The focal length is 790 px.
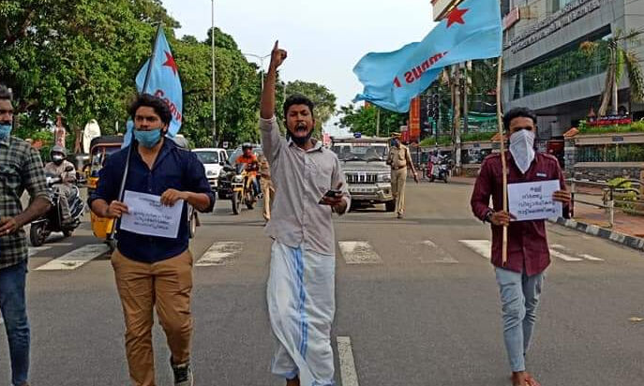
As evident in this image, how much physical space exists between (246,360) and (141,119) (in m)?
2.20

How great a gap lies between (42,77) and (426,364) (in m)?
25.0

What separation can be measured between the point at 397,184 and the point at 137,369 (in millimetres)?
14171

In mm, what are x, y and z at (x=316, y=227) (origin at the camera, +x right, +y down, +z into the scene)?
(-32, 202, 4679)

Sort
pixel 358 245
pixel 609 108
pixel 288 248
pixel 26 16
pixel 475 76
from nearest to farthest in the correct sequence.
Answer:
pixel 288 248
pixel 358 245
pixel 26 16
pixel 609 108
pixel 475 76

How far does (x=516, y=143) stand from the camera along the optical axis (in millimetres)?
4972

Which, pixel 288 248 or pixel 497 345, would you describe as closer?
pixel 288 248

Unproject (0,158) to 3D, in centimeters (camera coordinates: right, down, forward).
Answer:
(-185, -20, 466)

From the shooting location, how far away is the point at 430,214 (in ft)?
63.9

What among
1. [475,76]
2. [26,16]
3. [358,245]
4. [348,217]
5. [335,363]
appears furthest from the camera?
[475,76]

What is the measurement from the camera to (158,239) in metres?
4.57

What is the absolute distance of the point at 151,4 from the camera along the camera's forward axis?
5137 cm

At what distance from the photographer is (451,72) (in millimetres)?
54755

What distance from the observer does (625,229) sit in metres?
15.0

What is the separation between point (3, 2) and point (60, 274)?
1831cm

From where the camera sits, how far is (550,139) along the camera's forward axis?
194ft

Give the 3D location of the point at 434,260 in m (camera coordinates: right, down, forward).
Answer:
(1.61, 0.97, 11.25)

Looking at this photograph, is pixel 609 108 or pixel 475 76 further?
pixel 475 76

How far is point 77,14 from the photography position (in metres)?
27.4

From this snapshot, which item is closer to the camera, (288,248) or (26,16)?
(288,248)

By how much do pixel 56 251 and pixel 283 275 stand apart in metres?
8.76

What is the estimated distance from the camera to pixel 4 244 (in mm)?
4647

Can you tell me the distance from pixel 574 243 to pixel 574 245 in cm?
48
